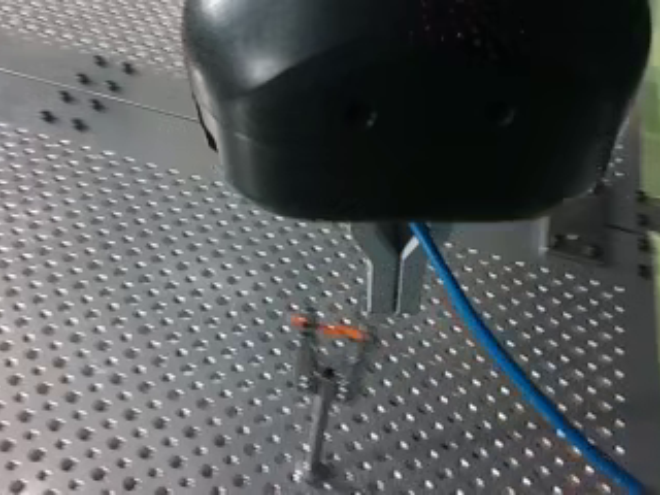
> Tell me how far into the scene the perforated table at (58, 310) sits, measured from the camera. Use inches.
Maybe 17.5 inches.
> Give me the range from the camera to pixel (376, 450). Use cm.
Maybe 39.6 centimeters.
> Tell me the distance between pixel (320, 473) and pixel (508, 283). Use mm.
Roughly 212 millimeters.
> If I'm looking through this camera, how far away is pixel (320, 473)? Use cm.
That's 38.3 centimeters.
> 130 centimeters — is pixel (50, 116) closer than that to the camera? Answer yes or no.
yes
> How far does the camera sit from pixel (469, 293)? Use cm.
Close to 48.1 centimeters.
